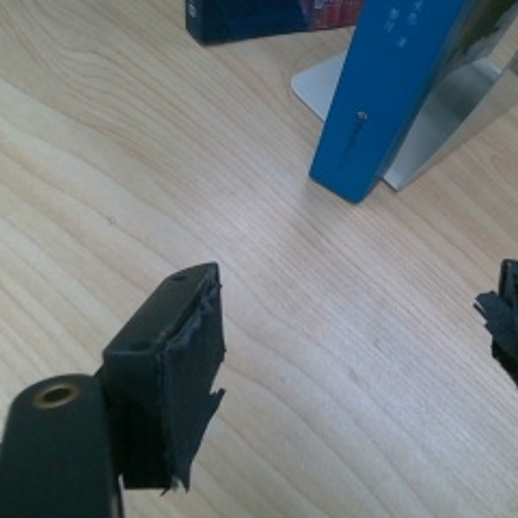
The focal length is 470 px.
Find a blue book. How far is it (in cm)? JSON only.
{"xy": [411, 35], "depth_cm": 14.7}
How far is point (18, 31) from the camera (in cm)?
21.5
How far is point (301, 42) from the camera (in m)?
0.262
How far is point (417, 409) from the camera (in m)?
0.184
